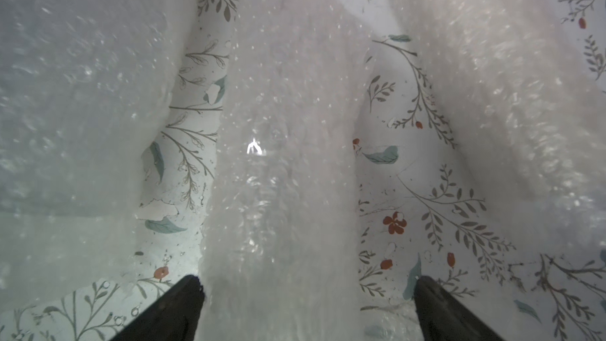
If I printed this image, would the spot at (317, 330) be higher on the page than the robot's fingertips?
No
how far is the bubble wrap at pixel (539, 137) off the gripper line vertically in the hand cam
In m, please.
Up by 0.044 metres
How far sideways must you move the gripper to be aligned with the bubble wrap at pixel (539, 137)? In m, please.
Right by 0.130 metres
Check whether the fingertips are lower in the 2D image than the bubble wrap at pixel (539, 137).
Yes
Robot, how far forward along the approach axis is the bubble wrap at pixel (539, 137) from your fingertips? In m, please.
0.057 metres
